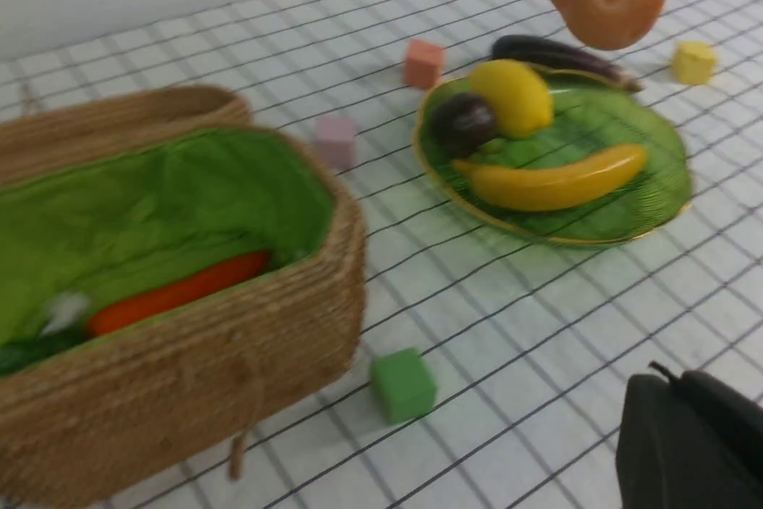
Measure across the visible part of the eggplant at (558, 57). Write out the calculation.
Real size ≈ 15.3 cm
Edge pixels: (494, 42), (632, 76)
Apparent size = √((632 − 494)² + (76 − 42)²) = 142 px
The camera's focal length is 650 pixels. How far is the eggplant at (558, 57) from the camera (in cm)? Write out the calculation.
Depth = focal length × real size / apparent size = 650 × 15.3 / 142 = 70.0 cm
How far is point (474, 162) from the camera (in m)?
0.591
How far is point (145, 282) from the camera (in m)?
0.475
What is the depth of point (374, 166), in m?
0.605
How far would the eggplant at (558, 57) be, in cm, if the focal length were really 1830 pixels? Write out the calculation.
Depth = focal length × real size / apparent size = 1830 × 15.3 / 142 = 197.2 cm
